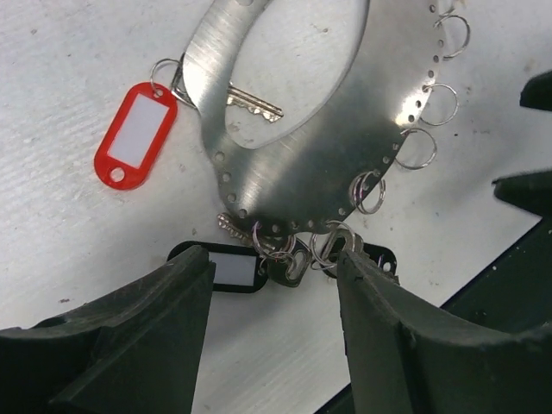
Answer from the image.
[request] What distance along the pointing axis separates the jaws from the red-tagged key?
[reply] about 4.4 centimeters
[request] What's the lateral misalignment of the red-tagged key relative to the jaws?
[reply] 6.0 centimeters to the left
